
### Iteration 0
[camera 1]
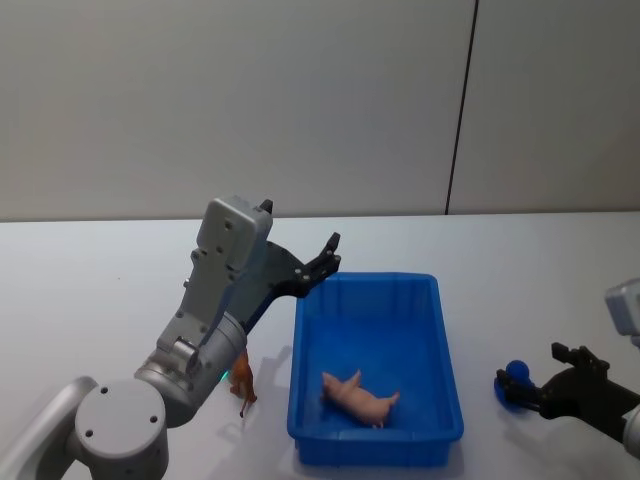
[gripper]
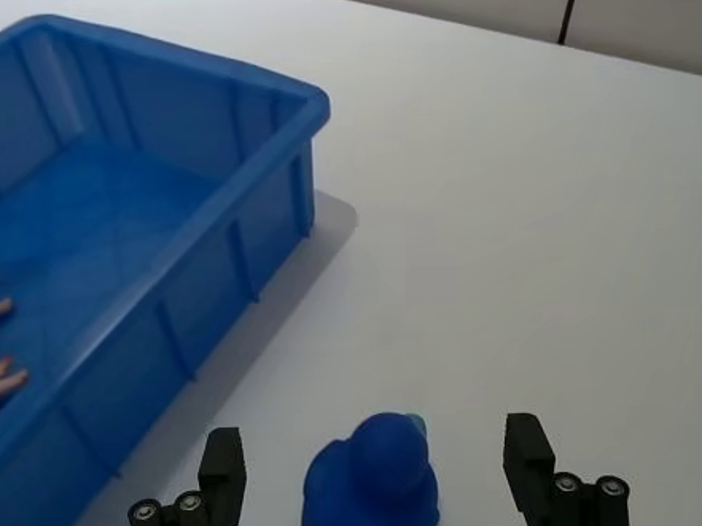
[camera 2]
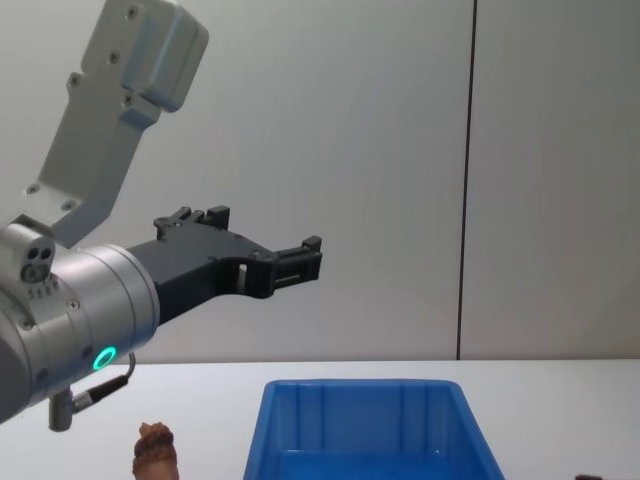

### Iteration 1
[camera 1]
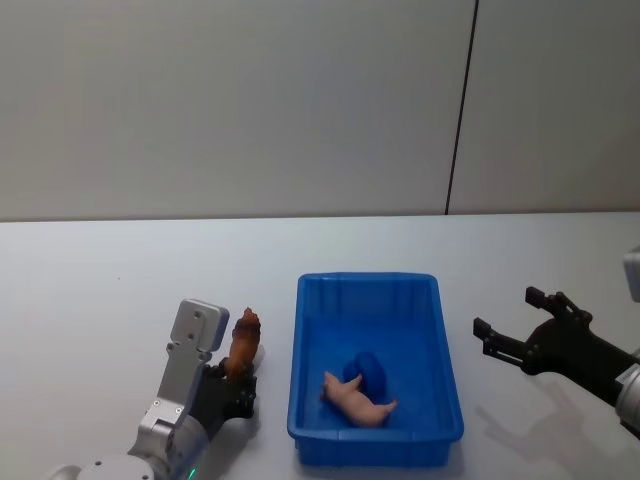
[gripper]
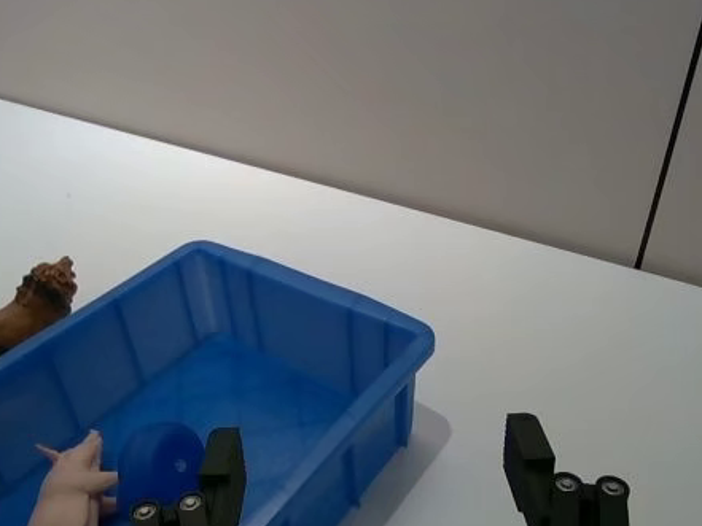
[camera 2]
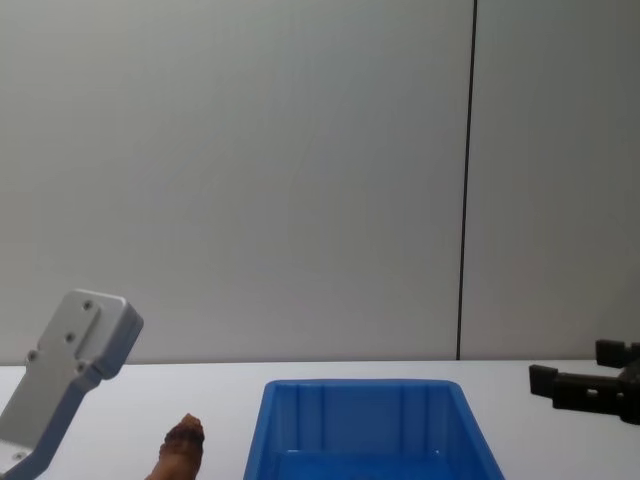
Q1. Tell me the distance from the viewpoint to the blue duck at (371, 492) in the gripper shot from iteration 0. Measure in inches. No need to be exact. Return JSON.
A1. {"estimate_in": 8}

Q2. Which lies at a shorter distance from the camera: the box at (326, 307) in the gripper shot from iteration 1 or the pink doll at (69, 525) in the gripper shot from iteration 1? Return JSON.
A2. {"estimate": "pink doll"}

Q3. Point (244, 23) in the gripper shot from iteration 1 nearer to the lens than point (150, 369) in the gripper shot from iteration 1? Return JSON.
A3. {"estimate": false}

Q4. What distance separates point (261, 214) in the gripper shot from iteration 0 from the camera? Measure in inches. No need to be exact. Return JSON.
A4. {"estimate_in": 10}

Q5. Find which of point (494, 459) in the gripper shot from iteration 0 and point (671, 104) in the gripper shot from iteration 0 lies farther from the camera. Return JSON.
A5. {"estimate": "point (671, 104) in the gripper shot from iteration 0"}

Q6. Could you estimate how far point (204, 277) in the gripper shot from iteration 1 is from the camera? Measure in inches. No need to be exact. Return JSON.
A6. {"estimate_in": 16}

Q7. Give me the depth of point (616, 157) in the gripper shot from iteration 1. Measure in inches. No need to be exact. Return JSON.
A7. {"estimate_in": 18}

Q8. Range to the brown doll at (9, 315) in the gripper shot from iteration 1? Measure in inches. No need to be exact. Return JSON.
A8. {"estimate_in": 15}

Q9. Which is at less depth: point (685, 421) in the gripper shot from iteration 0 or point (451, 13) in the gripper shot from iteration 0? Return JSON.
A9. {"estimate": "point (685, 421) in the gripper shot from iteration 0"}

